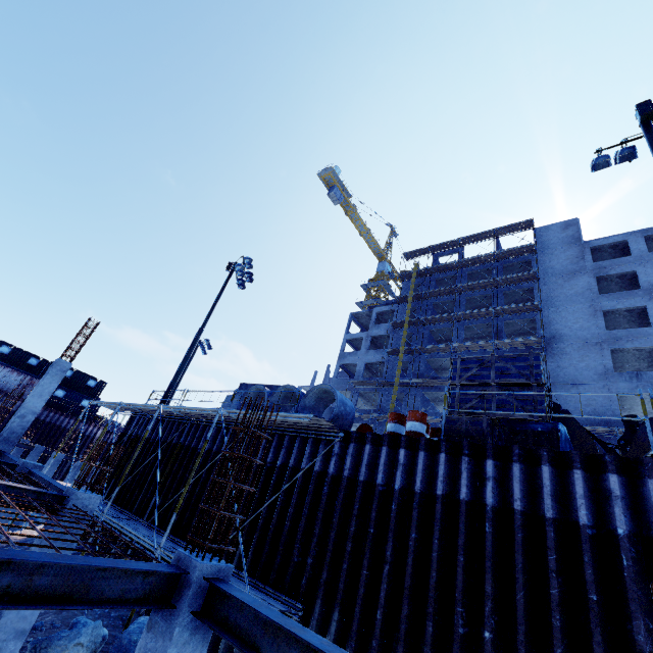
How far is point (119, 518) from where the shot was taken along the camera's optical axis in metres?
11.5

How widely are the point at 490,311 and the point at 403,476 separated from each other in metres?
31.3

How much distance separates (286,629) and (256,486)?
7487 mm

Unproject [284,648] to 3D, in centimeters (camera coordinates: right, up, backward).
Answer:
(-44, -337, -342)

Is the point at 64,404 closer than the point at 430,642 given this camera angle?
No

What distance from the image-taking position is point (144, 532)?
10469 millimetres

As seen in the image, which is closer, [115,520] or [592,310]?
[115,520]

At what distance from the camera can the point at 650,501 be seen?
17.6 ft

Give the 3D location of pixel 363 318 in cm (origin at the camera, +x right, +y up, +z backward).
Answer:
(561, 115, -4919)

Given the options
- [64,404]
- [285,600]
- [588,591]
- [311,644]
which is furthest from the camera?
[64,404]

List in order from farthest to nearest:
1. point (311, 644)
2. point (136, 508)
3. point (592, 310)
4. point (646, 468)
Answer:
point (592, 310) → point (136, 508) → point (646, 468) → point (311, 644)

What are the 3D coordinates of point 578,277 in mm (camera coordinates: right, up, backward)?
(24987, 4916, -32438)

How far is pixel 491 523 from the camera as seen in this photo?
6.37m

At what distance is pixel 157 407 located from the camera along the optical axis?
1404 cm

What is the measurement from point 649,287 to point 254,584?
123 ft

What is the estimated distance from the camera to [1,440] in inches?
531

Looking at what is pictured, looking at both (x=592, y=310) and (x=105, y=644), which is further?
(x=592, y=310)

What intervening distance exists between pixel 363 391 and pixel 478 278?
19.3m

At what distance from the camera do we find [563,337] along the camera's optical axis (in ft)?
98.9

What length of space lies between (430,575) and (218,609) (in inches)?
173

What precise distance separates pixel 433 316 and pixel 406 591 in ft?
110

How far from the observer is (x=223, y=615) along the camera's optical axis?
399cm

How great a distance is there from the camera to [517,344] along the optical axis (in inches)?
1236
